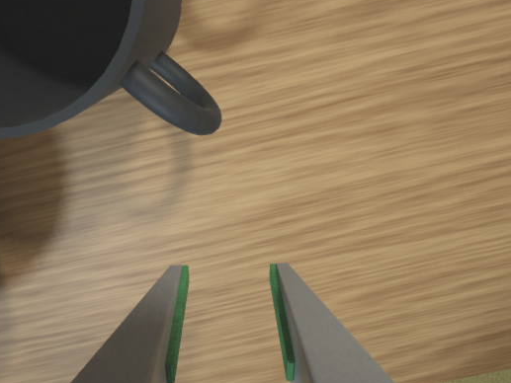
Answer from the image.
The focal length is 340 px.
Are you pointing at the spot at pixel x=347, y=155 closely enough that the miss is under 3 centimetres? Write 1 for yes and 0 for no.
0
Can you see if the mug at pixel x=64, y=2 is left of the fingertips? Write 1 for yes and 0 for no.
1
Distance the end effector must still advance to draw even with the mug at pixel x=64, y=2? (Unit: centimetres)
In the pointing direction, the distance still to close between the jaws and the mug at pixel x=64, y=2 is 8.5 centimetres.
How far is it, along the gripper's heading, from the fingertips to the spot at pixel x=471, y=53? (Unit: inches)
Ignoring sideways offset, the spot at pixel x=471, y=53 is ahead of the fingertips along the gripper's axis by 3.7 inches.
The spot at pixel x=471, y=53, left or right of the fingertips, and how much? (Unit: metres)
The TCP must translate sideways to align with the spot at pixel x=471, y=53, by 0.130 metres to the right.
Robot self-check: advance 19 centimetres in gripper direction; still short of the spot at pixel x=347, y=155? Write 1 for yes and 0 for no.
0
